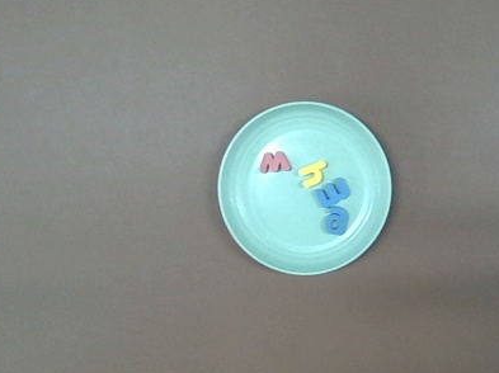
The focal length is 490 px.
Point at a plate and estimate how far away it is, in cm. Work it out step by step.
Location: (304, 174)
Opposite edges: (219, 188), (391, 188)
Apparent span = 391 − 219 = 172 px
True span ≈ 20.0 cm
Depth = focal length × true span ÷ apparent span = 490 × 20.0 ÷ 172 = 57.0 cm
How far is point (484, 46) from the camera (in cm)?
56.6
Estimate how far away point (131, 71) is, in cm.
57.4
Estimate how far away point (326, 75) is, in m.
0.57
